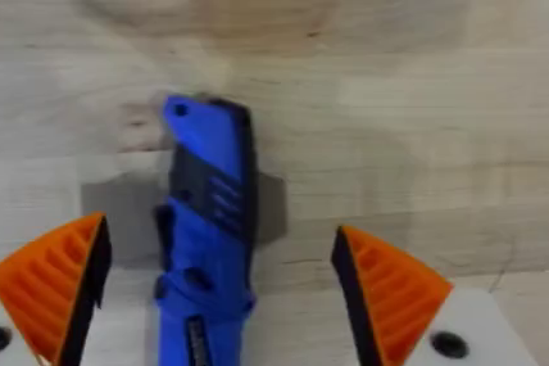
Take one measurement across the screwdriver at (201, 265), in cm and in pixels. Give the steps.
Physical size ≈ 4.9 cm
Edge pixels: (161, 264), (251, 268)
Size in the image = sqrt((251 - 161)^2 + (268 - 264)^2) = 90 px
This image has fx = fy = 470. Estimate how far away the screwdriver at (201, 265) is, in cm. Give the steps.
Distance = focal length * physical size / size in the image = 470 * 4.9 / 90 = 25.6 cm
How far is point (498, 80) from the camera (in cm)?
28.0
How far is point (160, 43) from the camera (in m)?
0.257
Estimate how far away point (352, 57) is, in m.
0.269
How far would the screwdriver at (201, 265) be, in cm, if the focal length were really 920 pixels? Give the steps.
Distance = focal length * physical size / size in the image = 920 * 4.9 / 90 = 50.1 cm
